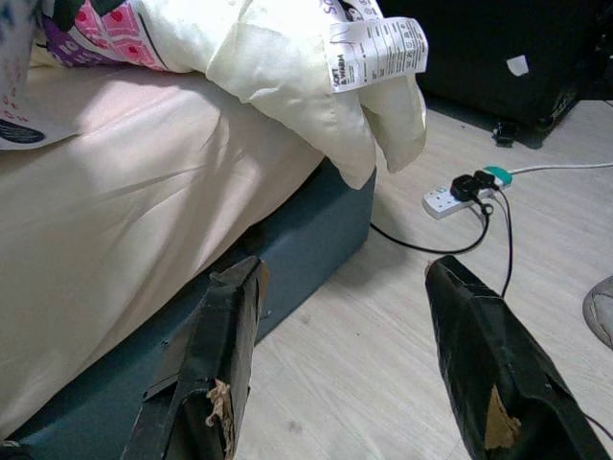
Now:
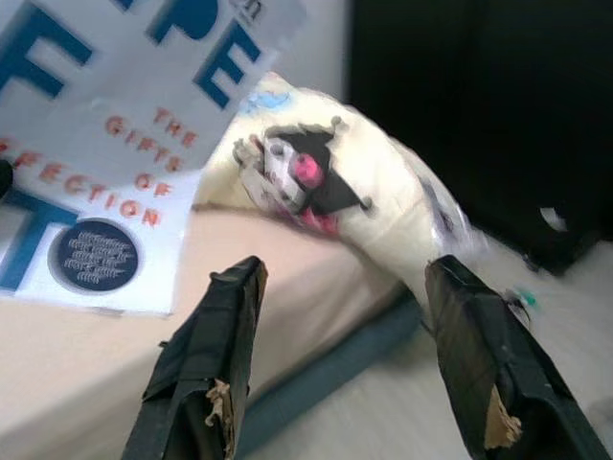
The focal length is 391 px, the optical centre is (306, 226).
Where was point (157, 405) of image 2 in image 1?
on the gripper
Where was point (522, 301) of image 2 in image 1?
[497, 182]
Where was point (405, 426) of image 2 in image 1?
[365, 358]
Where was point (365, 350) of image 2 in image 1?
[295, 270]
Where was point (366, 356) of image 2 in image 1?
[301, 279]
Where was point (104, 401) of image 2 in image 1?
out of view
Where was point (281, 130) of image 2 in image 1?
out of view
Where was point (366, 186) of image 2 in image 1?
out of view
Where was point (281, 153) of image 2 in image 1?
out of view
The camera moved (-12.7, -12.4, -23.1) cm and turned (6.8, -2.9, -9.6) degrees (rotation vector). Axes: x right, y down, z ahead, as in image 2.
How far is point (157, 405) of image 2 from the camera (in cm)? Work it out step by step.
In image 1: it moves with the camera, so can't triangulate
Estimated depth ≈ 6.2 cm
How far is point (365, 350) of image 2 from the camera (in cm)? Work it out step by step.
In image 1: (295, 270)
Lens distortion: small
Corrected for the turn = (295, 270) rotated by (-6.8, 2.9, 9.6) degrees = (303, 317)
Shift in x = 303 - 365 = -62 px
Pixels from centre = 303 - 306 = -3 px
Depth = (focal length * move right - pixels from centre * move ahead) / shift = (391 * (-12.7) - (-3) * (-23.1)) / (-62) = (-4965.7 - 69.3) / (-62) = -5035 / (-62) = 81.2 cm
